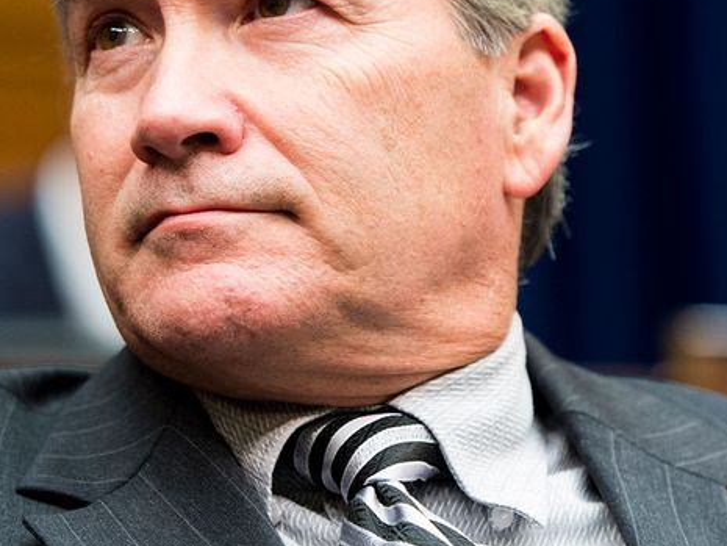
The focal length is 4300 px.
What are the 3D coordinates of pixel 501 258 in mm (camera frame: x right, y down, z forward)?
(114, -12, 3560)

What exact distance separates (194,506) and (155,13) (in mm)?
429

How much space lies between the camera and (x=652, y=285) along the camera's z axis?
10.3 meters

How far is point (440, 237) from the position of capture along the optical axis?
3.37m

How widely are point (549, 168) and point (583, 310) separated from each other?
6.44 m

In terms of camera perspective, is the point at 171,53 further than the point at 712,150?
No

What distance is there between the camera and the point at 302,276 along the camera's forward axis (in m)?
3.17

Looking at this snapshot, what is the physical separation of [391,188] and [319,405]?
0.20m

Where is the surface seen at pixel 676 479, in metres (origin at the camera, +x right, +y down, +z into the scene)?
(0.25, 0.16, 3.45)

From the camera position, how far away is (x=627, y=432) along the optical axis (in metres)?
3.56

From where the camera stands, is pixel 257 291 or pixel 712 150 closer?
pixel 257 291

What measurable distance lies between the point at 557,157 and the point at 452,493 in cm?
45

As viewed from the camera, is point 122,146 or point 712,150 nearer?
point 122,146

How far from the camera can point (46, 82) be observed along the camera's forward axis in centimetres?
939

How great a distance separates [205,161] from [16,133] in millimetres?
6202

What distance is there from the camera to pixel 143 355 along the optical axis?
3374 millimetres

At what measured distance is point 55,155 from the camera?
24.9 feet

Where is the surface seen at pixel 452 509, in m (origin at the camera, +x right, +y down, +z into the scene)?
(0.07, 0.18, 3.32)

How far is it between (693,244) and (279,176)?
23.4 feet

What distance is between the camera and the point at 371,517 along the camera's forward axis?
3181mm

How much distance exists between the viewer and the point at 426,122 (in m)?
3.36
